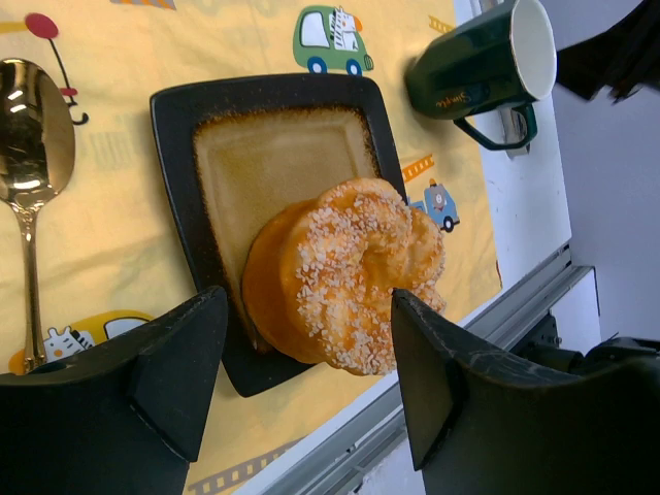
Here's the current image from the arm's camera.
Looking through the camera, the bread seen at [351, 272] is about 8.6 in away.
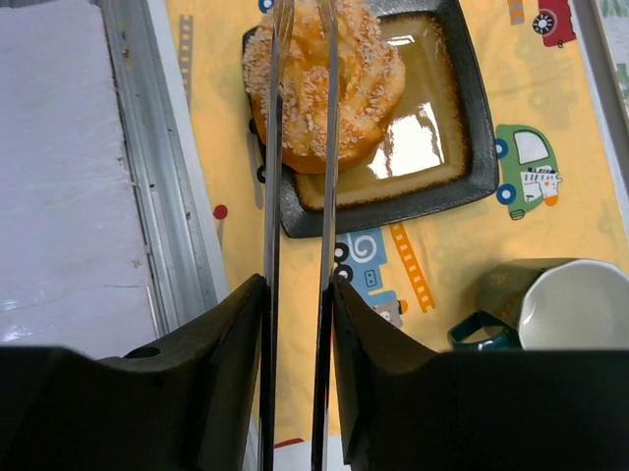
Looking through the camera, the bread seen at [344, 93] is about 10.6 in away.
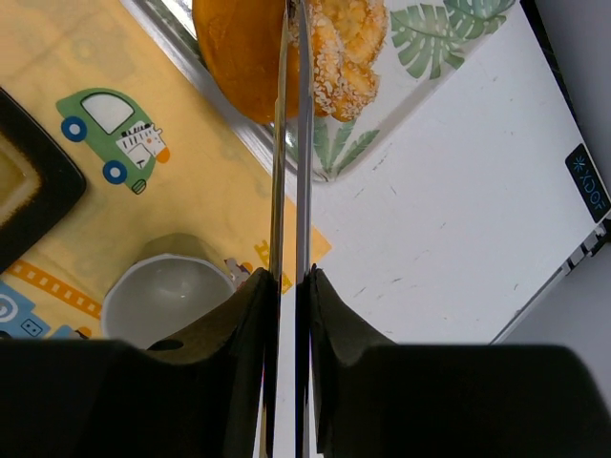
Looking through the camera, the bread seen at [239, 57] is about 8.9 in away.
